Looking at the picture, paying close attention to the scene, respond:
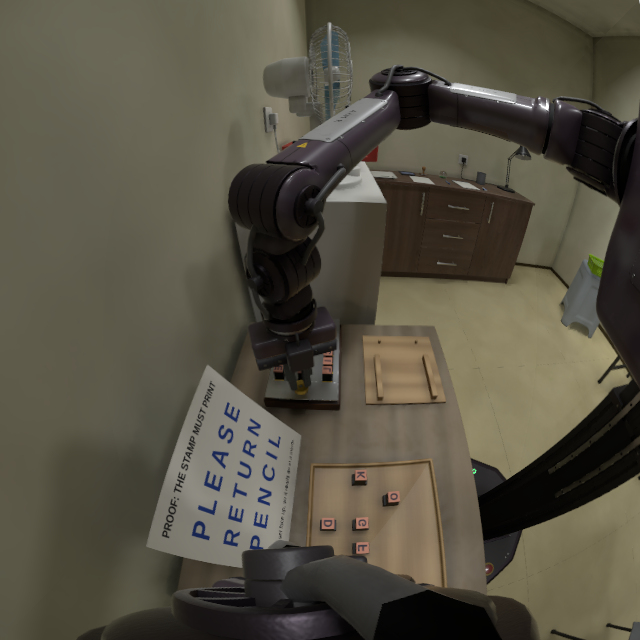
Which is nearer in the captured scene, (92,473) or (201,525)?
(92,473)

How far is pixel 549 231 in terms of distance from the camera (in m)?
2.066

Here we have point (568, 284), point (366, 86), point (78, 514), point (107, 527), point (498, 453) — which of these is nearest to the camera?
point (78, 514)

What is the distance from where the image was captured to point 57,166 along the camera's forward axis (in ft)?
0.416

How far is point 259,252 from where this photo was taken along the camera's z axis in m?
0.262

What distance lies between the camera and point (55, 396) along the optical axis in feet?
0.480

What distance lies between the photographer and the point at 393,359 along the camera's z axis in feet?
1.757

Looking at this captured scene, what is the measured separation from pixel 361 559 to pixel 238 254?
589mm

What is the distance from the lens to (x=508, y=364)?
4.744ft

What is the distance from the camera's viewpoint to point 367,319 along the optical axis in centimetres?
66.7

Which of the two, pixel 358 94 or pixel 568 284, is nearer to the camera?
pixel 358 94

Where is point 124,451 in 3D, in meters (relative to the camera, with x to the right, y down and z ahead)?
(-0.212, 0.143, 0.224)

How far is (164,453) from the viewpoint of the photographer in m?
0.299

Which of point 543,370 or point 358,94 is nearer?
point 543,370

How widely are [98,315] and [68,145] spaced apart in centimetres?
16.2

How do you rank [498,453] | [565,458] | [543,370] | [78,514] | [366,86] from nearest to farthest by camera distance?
[78,514], [565,458], [498,453], [543,370], [366,86]

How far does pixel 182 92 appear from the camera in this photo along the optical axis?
27.1 cm

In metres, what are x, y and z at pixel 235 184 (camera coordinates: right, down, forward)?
(-0.078, -0.125, 0.227)

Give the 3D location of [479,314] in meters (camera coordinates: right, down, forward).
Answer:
(1.178, -0.041, 1.813)

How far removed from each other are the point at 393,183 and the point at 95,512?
78.39 inches

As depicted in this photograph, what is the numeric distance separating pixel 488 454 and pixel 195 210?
57.31 inches

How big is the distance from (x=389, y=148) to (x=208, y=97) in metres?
1.931

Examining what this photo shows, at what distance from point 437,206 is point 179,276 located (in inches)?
74.05
